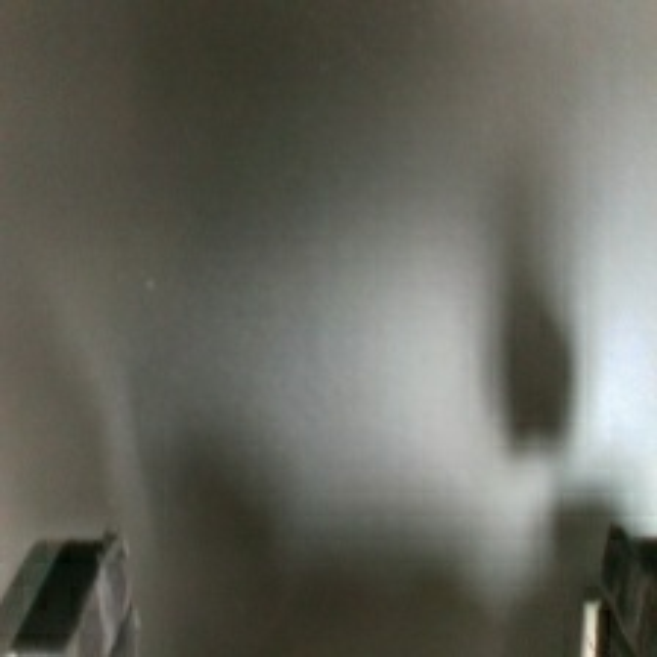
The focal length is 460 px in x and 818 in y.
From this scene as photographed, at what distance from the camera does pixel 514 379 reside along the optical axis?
0.092 meters

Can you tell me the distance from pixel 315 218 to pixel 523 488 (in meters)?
0.055

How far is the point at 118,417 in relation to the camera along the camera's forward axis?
88 mm

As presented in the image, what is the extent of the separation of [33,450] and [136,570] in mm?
24

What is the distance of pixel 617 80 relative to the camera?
8.0 cm

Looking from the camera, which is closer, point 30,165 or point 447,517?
point 30,165

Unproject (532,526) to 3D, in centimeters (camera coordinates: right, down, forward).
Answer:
(4.3, 2.5, 10.0)

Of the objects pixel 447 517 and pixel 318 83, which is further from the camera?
pixel 447 517

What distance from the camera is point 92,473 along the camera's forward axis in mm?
90

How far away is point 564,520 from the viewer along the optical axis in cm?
10.0

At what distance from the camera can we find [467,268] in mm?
86

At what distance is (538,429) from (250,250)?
0.061 metres

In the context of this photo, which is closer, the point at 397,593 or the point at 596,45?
the point at 596,45

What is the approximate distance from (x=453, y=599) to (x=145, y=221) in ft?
0.254

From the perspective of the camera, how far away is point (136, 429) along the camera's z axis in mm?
89

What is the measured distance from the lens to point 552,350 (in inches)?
3.58

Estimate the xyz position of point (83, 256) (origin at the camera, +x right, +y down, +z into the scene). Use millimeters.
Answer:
(-43, -7, 81)

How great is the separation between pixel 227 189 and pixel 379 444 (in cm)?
4.1

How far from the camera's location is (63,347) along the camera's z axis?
8.4 cm

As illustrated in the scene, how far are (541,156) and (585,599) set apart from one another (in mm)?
60

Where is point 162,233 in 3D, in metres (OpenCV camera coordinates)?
(-0.030, -0.009, 0.081)
